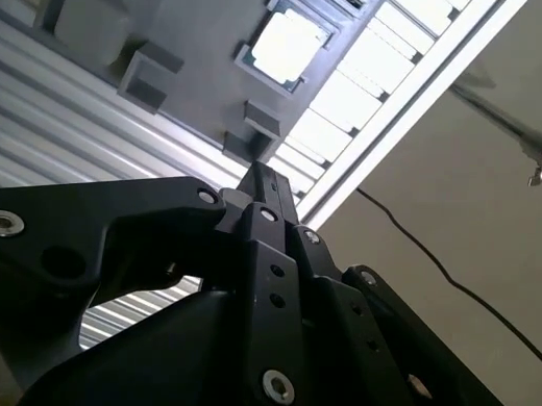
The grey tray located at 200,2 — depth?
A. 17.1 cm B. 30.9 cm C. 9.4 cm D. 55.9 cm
B
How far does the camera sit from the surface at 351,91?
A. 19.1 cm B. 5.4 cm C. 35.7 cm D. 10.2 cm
C
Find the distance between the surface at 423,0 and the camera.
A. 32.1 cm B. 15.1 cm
A
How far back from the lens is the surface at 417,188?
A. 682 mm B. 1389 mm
B
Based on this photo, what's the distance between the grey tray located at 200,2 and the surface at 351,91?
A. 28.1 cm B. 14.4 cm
B
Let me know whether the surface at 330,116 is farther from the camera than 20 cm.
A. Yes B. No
A
